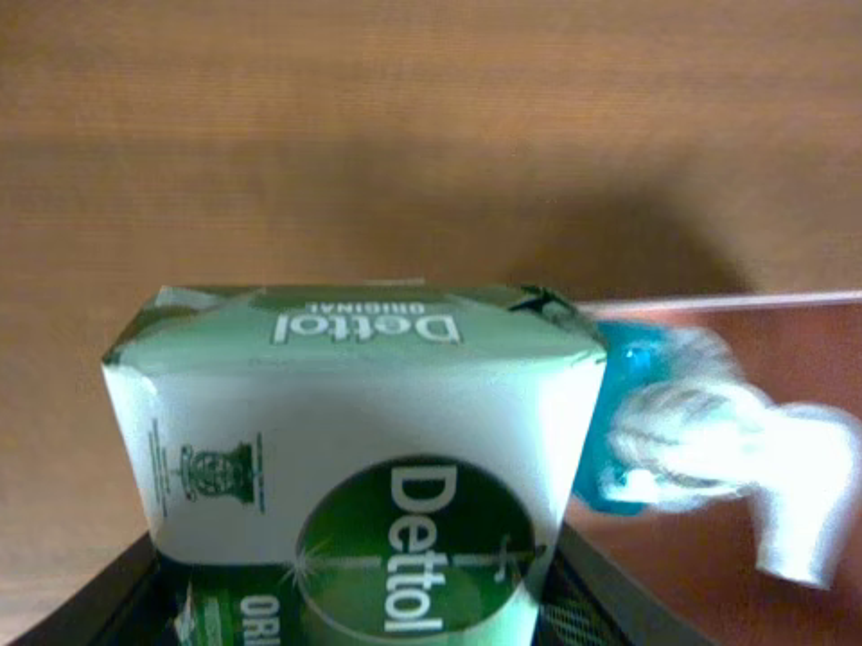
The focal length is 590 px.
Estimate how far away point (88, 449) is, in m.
0.327
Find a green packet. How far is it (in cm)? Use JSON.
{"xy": [352, 419], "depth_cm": 6.2}
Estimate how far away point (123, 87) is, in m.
0.328
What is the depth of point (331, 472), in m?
0.064
